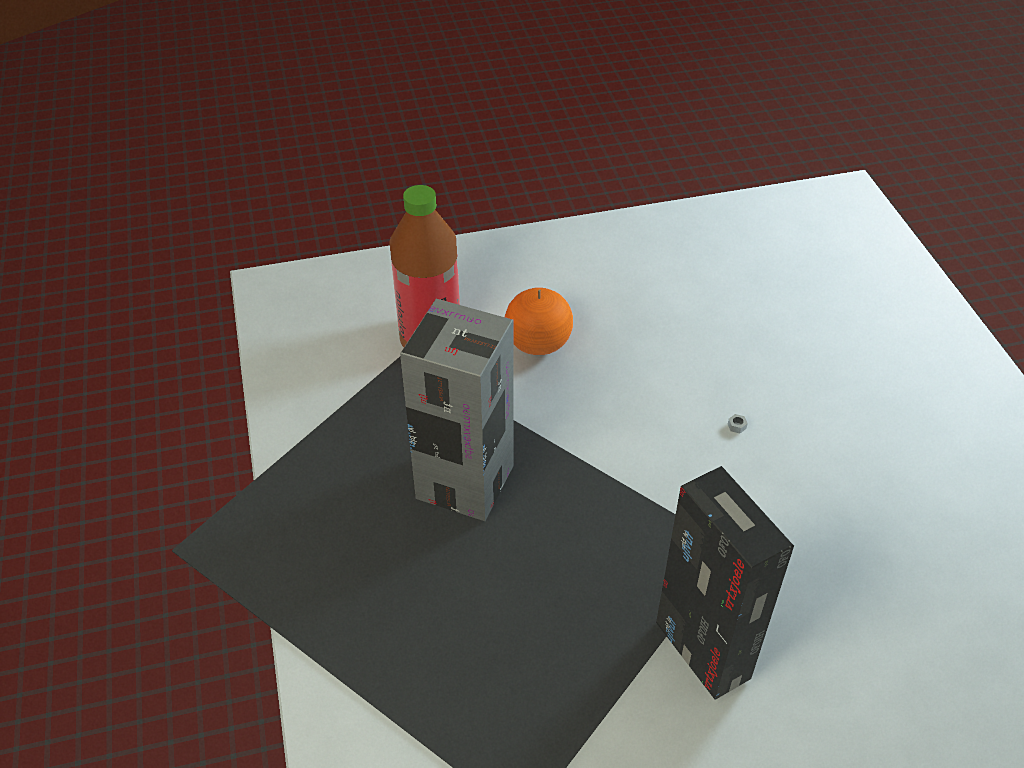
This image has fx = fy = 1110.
Question: How far does the box at (460, 407) lie from the point of view of this shot?
Answer: ~89.3 cm

Question: What's the range from the camera to the bottle at (422, 260)?
Answer: ~104.6 cm

Question: I need to know which is nearer the camera, the nut at (737, 420) or the point at (680, 47).
Answer: the nut at (737, 420)

Question: How far away from the viewer does the point at (282, 743) sit?
Answer: ~163.8 cm

Question: Of the point at (396, 118) and the point at (389, 281), which sits deeper in the scene?
Answer: the point at (396, 118)

